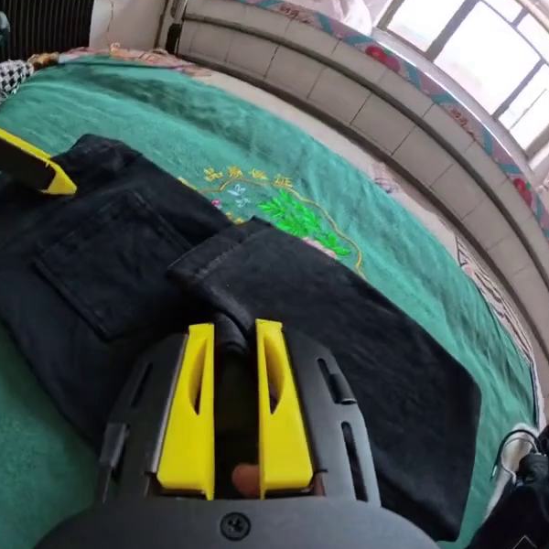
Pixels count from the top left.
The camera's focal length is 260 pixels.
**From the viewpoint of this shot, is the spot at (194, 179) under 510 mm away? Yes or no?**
Yes

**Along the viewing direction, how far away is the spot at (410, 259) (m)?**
0.411 m

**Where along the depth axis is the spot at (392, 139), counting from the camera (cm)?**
99.2 cm

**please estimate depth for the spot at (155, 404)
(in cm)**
6.7 cm

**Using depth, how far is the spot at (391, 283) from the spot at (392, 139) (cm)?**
94.0 cm

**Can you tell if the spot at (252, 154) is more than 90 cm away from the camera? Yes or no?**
No

